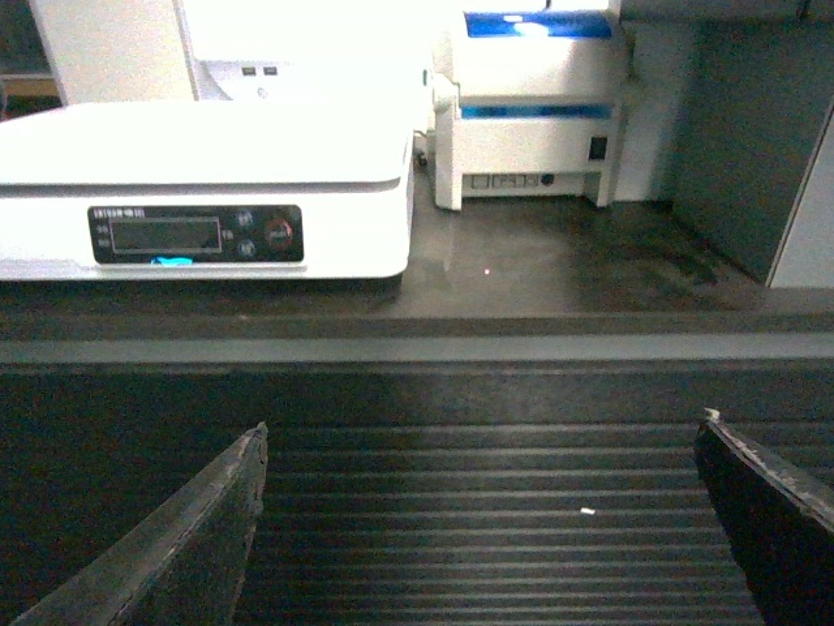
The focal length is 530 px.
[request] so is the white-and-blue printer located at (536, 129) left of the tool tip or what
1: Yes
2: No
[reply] 2: No
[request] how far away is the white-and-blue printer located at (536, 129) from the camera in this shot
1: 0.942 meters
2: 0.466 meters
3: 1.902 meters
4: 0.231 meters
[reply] 2: 0.466 meters
